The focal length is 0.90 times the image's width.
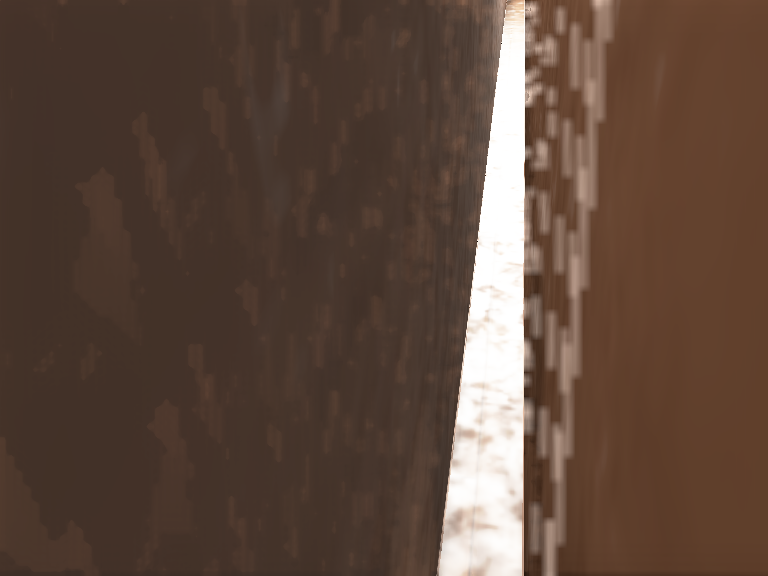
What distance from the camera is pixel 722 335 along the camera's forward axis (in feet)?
0.358

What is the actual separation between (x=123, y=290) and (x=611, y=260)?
17.6cm

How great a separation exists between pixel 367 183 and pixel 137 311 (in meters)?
0.147

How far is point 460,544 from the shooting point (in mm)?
668

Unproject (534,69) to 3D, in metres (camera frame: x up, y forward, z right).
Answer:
(0.363, 1.149, 0.250)

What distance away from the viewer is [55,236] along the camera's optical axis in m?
0.071

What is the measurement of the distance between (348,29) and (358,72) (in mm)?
17

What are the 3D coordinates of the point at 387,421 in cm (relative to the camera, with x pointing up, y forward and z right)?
(-5.7, 29.8, 0.2)

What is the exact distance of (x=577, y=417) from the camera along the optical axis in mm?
294

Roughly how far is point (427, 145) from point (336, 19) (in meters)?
0.216

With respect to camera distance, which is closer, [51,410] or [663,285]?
[51,410]

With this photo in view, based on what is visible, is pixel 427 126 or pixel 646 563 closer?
pixel 646 563

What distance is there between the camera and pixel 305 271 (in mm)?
162

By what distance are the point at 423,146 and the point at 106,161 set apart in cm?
30.3

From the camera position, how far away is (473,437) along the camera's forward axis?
0.790 m

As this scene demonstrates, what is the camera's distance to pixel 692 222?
0.130m

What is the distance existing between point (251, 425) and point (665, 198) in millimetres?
101

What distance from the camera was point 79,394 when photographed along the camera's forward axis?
7.6 cm

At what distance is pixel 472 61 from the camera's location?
772mm

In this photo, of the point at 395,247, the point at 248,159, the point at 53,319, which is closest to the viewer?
the point at 53,319

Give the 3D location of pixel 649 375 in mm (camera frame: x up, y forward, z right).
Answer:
(-20, 160, 61)

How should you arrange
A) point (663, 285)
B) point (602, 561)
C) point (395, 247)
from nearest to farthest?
point (663, 285) < point (602, 561) < point (395, 247)

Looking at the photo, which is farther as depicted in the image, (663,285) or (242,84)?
(663,285)
